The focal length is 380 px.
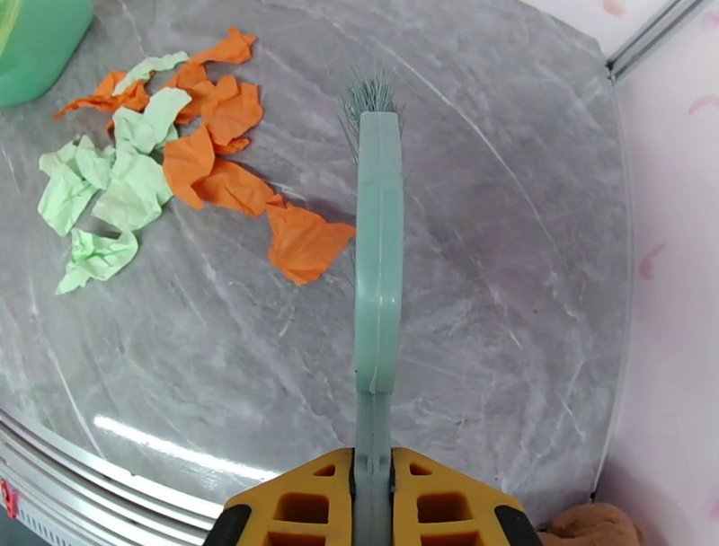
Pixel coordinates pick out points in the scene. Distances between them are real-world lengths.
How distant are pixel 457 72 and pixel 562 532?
0.517 metres

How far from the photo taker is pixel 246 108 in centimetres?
32.3

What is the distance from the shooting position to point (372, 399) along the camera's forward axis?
8.1cm

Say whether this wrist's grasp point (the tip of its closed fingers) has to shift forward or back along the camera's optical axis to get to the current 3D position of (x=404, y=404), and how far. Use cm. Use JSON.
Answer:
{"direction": "forward", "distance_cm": 21.8}

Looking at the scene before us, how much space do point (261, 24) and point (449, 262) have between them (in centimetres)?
33.9

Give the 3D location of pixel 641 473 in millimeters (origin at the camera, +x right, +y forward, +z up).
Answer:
(328, 307, -240)

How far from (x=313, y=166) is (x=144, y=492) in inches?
13.76

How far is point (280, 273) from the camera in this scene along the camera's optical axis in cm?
31.0

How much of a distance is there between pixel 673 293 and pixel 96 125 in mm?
701

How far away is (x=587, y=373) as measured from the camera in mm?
338

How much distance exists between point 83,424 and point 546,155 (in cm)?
55.9

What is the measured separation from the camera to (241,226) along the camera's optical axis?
0.312 metres

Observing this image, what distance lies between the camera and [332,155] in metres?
0.334

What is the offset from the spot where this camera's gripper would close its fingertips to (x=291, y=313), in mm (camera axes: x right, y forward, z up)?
(-65, 217, 17)

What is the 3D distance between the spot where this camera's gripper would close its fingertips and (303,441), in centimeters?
22.7

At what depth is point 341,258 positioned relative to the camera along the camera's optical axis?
320mm

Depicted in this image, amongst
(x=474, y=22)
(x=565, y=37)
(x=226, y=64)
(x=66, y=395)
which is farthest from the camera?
(x=565, y=37)

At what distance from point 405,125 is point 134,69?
0.321m

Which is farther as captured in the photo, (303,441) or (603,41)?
(603,41)

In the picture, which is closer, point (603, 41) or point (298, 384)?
point (298, 384)

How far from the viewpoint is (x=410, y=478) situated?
2.89 inches

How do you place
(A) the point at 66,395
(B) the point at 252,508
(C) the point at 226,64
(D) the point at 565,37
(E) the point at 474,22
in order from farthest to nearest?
(D) the point at 565,37 → (E) the point at 474,22 → (C) the point at 226,64 → (A) the point at 66,395 → (B) the point at 252,508

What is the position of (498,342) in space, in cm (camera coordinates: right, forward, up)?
(11.8, 32.8, -6.2)

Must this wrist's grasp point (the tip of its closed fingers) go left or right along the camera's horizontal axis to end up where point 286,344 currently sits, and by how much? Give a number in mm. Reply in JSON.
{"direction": "left", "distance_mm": 69}

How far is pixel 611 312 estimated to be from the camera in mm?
354

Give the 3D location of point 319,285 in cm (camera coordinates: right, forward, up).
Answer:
(-4.1, 31.4, -0.9)
